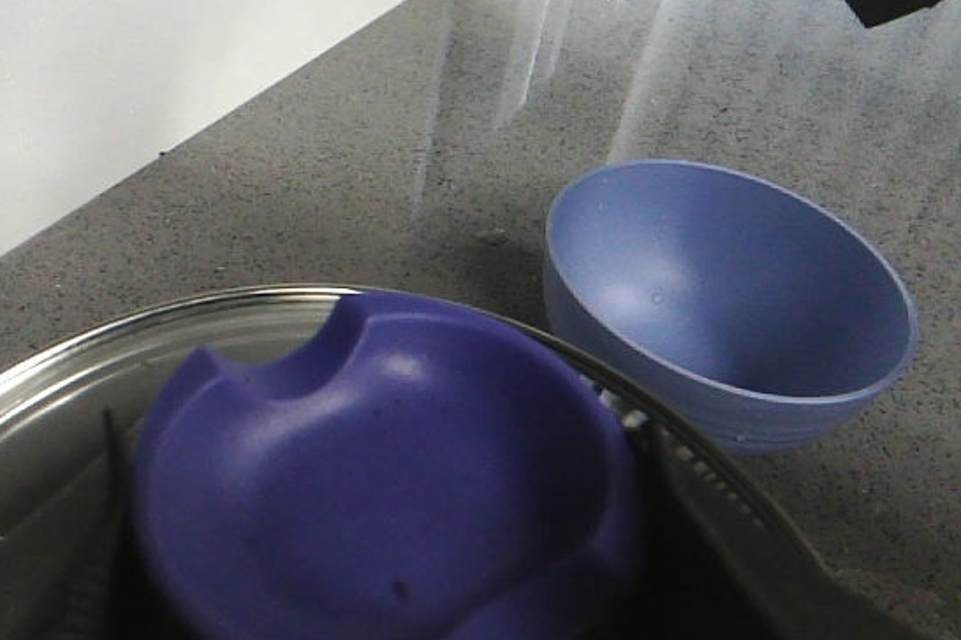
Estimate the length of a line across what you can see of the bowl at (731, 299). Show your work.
True span ≈ 15.0 cm
Edges: (566, 188), (876, 397)
Apparent span = √((876 − 566)² + (397 − 188)²) = 374 px
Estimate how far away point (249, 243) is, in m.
0.427
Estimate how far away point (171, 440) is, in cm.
10.1
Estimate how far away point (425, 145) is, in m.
0.514
